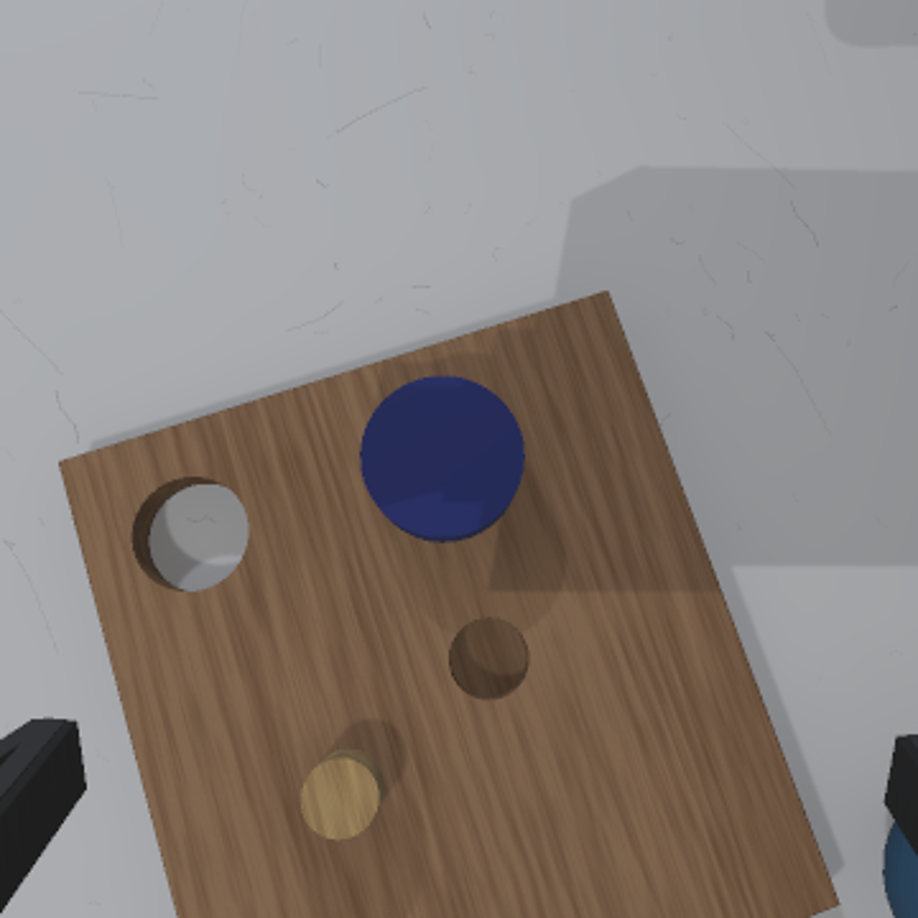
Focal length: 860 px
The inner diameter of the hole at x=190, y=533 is 26 mm.
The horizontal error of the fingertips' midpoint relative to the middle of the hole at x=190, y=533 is 75 mm.
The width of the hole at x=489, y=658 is 18 mm.
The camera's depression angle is 80 degrees.
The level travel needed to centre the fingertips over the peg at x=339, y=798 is 34 mm.
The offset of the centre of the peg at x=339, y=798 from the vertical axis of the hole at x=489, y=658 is 41 mm.
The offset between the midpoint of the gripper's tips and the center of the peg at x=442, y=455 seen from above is 53 mm.
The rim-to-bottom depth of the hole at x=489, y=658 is 9 mm.
